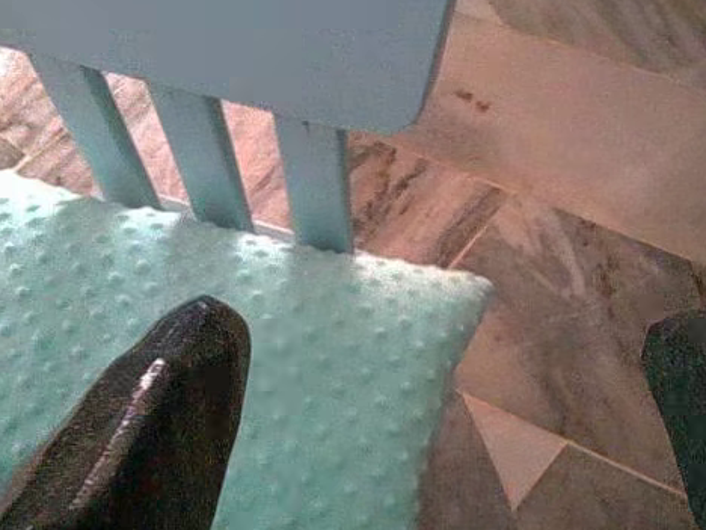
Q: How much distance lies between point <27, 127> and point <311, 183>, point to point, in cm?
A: A string stretched from point <27, 127> to point <311, 183> would measure 80.1 centimeters.
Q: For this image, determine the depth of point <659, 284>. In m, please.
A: From the lens, point <659, 284> is about 0.815 meters away.
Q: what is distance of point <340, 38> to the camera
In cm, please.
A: Point <340, 38> is at a depth of 30.5 centimeters.
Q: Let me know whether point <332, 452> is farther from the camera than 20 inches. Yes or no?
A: No
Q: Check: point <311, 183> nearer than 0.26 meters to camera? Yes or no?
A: No
